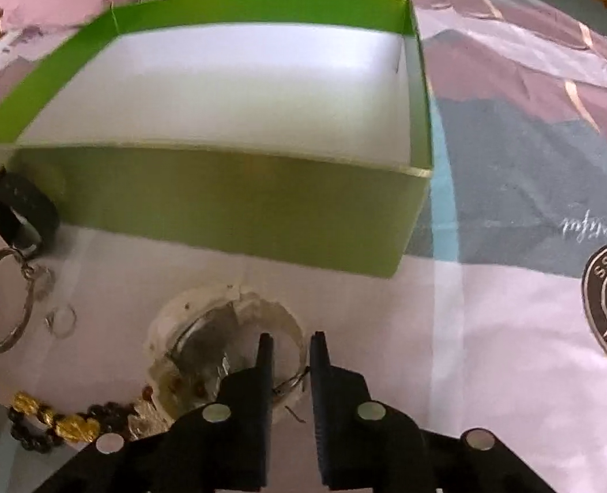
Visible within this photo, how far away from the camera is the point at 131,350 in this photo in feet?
0.483

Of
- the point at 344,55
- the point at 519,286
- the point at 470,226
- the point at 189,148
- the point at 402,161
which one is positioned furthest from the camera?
the point at 344,55

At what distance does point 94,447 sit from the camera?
0.060 meters

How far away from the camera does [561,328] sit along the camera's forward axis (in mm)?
146

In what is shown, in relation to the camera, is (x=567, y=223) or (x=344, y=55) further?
(x=344, y=55)

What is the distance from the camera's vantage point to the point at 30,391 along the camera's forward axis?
13.2 centimetres

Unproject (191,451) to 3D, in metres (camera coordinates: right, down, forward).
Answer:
(-0.023, 0.043, 0.063)

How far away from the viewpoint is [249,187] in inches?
5.08

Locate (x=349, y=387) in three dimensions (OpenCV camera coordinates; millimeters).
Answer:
(12, 37, 88)

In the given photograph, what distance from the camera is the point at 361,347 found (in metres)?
0.148

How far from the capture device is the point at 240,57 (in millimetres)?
275

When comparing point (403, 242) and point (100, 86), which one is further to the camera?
point (100, 86)

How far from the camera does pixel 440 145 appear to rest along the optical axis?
0.705ft

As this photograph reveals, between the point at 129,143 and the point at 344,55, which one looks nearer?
the point at 129,143

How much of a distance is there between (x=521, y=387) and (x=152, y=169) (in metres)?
0.187

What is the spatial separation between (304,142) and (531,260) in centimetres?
15.3

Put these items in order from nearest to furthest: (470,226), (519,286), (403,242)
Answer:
(403,242) < (519,286) < (470,226)

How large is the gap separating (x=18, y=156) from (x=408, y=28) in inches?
9.87

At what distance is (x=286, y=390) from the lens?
0.365ft

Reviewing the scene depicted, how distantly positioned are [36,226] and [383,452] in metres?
0.188

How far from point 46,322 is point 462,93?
328 millimetres

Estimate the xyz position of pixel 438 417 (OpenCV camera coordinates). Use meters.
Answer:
(0.057, 0.071, 0.130)

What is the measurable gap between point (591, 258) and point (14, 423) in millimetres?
340
